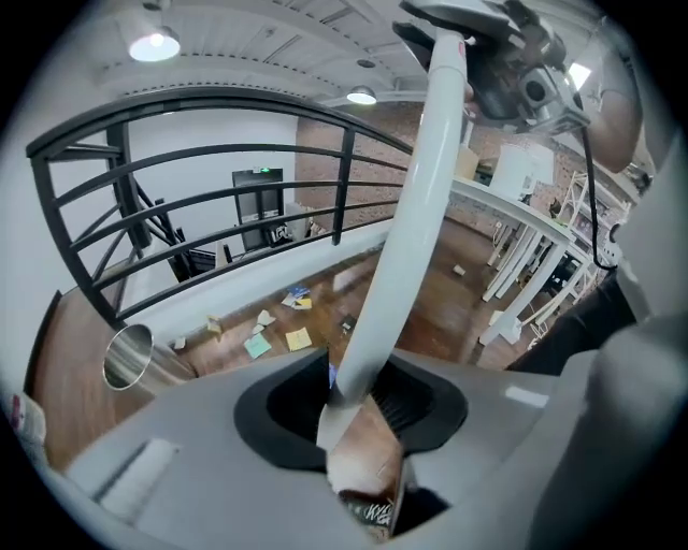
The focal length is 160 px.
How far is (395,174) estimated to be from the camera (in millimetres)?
3408

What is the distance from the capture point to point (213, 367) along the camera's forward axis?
516 millimetres

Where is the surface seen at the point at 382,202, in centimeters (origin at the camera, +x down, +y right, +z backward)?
(-64.9, 35.5, -145.1)

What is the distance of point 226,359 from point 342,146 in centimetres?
128.8

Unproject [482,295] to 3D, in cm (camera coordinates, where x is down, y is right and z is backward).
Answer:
(21.9, 118.7, -114.8)

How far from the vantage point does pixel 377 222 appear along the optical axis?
1610 mm

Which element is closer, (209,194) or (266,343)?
(209,194)

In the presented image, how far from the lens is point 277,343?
67.8 centimetres

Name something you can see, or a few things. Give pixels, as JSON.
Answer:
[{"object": "long white pole", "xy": [414, 215]}]

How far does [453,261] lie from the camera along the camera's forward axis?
1.561m

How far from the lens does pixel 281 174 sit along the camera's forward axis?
5.408 meters

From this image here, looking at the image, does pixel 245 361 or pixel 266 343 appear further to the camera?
pixel 266 343

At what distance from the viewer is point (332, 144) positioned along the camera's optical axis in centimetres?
410.6

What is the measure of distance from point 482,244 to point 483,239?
46.1 centimetres

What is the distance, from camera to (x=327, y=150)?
76.7 cm

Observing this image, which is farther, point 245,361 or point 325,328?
point 325,328

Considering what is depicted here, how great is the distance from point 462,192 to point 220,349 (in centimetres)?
131.5

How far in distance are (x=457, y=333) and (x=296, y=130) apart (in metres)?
7.155
